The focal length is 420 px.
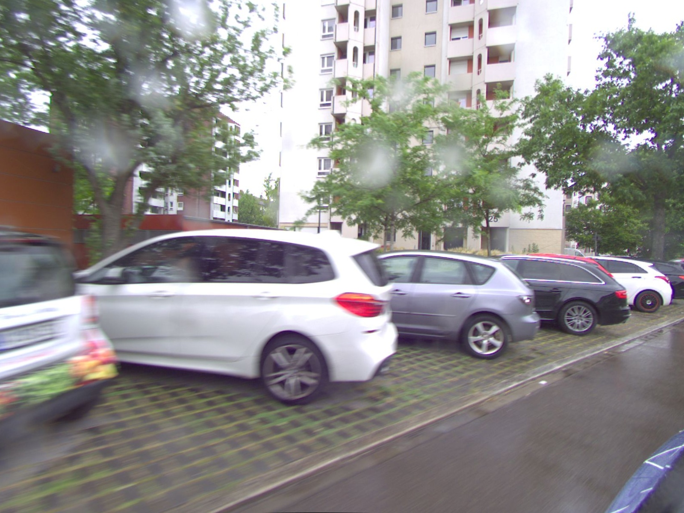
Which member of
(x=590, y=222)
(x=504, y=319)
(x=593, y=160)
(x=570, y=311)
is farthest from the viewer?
(x=590, y=222)

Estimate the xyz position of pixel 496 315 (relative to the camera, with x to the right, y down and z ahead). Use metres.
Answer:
(2.16, 0.79, 6.08)

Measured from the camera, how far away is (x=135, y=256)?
14.9 ft

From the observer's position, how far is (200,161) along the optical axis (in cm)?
978

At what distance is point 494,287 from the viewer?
6.16m

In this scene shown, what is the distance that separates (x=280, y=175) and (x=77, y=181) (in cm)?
2507

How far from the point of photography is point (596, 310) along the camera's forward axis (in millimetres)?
8396

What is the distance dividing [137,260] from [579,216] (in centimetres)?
3828

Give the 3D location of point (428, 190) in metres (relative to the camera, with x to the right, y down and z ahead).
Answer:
(3.13, -2.32, 15.66)

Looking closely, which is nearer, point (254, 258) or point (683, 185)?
point (254, 258)

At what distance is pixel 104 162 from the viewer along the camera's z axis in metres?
10.3

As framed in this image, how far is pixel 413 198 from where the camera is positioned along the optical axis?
17.5 meters

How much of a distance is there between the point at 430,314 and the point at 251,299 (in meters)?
3.10

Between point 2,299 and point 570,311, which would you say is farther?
point 570,311

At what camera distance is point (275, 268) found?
418 centimetres

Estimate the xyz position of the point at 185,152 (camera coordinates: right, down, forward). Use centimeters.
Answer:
(-354, -225, 935)

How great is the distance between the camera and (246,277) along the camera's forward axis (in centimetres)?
408

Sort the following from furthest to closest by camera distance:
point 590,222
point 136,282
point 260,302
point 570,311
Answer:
point 590,222 → point 570,311 → point 136,282 → point 260,302

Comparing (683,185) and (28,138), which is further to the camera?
(683,185)

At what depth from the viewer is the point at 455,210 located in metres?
18.7

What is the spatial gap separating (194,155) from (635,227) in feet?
123

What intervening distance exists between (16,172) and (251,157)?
524 cm

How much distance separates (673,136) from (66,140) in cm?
1913
